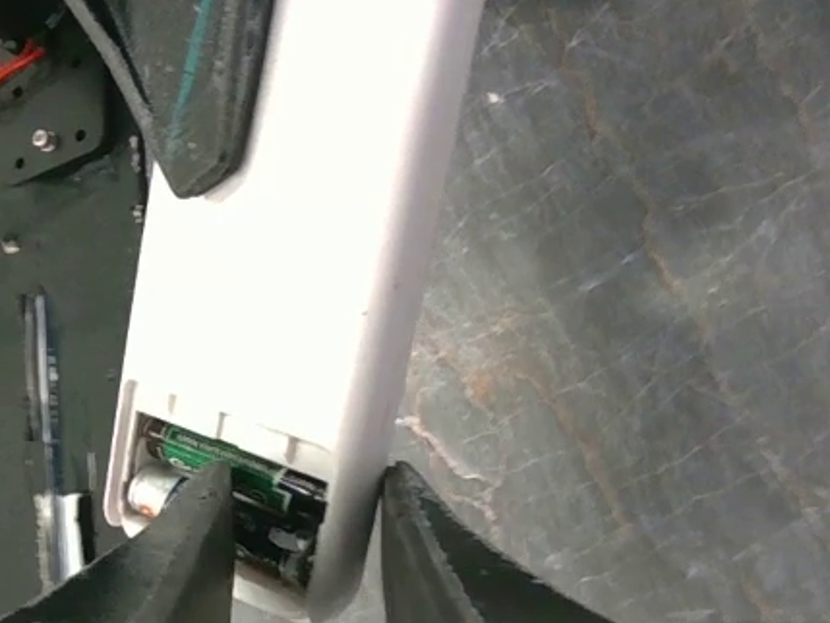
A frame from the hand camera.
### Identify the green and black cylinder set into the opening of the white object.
It is a battery.

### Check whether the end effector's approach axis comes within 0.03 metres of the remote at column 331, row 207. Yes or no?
no

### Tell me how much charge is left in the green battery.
I can't tell from a photo how much charge the battery has left.

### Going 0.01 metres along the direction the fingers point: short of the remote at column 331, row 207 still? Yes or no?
yes

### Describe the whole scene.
A long white plastic device with an open battery compartment is held close to the camera, with dark gripper fingers at the bottom of the view. Behind it is a grey, stone-like surface with pale and rusty brown veins. Dark equipment with a screw and a bit of red wire is visible on the left.

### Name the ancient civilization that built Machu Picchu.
The Inca

